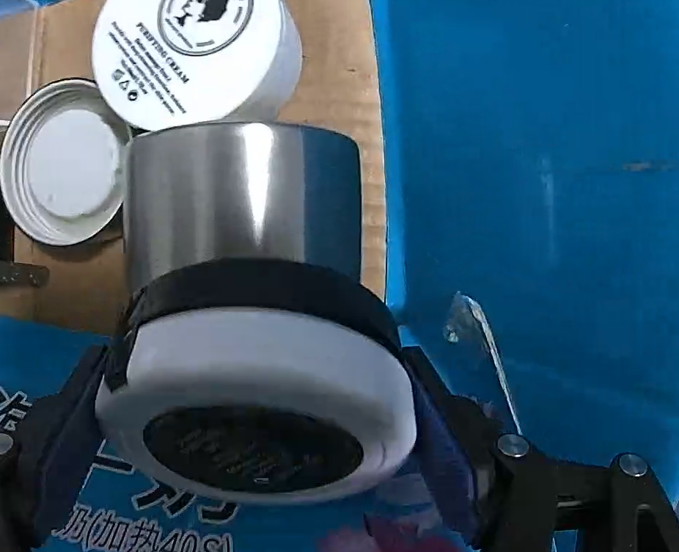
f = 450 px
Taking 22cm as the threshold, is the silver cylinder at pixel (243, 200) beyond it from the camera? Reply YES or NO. NO
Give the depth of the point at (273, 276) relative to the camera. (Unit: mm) That's 84mm.
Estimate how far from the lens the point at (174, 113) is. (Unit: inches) Its depth is about 4.6in.
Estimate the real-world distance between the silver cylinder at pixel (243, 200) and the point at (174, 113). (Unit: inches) approx 1.7in
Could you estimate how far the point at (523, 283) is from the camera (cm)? About 11.5cm from the camera.
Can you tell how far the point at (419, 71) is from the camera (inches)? Depth: 5.5in.
